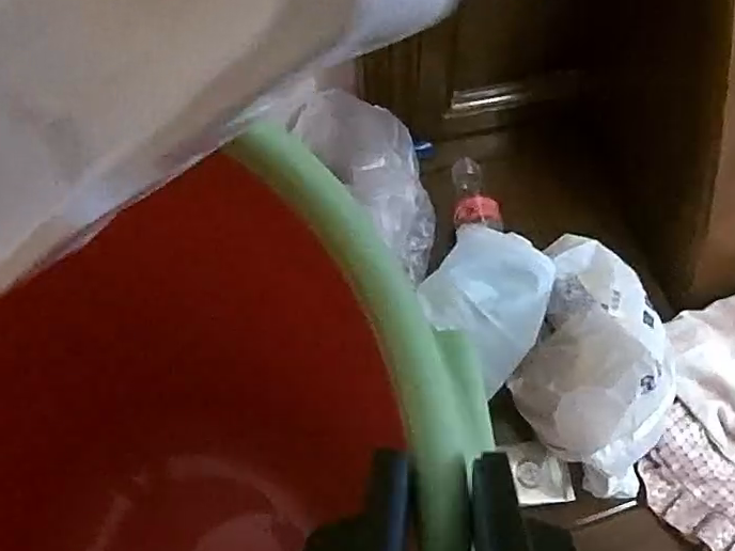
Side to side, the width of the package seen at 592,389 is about 3.1 inches.
